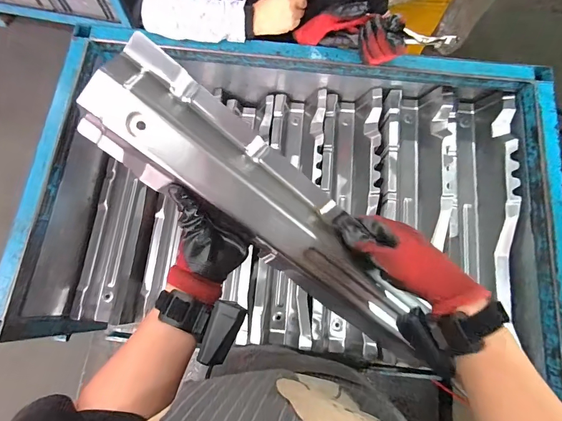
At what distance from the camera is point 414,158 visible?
823 millimetres

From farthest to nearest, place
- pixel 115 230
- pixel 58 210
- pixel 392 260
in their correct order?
pixel 115 230, pixel 58 210, pixel 392 260

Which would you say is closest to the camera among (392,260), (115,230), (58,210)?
(392,260)

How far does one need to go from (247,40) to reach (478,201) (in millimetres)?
614

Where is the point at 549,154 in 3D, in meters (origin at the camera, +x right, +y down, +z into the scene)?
(0.517, -0.109, 0.694)

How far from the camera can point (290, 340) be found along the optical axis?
76.9 centimetres

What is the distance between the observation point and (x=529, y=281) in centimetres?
68.1

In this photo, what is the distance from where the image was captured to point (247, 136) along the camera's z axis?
0.35 m

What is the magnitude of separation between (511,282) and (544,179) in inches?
8.33

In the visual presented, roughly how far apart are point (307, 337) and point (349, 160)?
16.83 inches

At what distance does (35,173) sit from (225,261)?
1.536ft

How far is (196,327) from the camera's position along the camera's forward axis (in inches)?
15.20

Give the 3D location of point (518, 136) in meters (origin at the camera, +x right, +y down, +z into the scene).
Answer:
(0.501, -0.158, 0.759)

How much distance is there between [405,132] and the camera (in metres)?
0.86

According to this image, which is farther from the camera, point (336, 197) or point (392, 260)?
point (336, 197)

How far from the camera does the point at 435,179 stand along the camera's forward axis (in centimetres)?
76.9

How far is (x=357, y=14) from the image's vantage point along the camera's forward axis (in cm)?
66.0

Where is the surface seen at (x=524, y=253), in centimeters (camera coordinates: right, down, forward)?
(47.9, 8.6, 70.6)

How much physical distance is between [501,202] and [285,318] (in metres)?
0.53

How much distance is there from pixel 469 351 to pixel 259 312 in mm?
498

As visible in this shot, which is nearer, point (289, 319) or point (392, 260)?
point (392, 260)

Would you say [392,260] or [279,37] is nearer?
[392,260]

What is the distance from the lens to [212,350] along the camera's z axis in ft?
1.23
